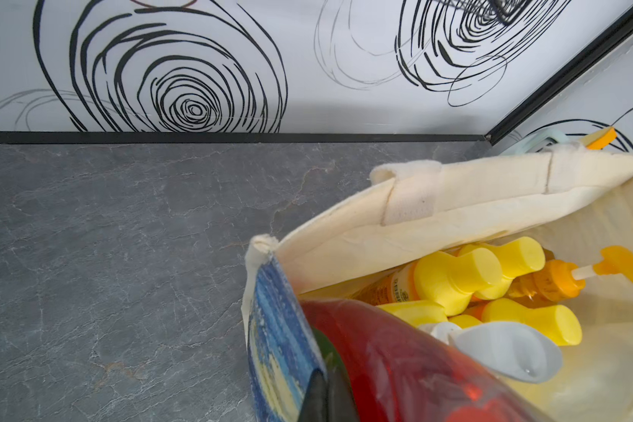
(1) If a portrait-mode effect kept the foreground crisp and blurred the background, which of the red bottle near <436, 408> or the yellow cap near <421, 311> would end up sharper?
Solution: the red bottle
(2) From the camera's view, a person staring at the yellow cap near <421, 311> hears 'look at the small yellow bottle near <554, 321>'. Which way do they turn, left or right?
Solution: right
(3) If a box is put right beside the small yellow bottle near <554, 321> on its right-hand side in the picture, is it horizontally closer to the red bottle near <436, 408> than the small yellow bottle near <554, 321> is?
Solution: no
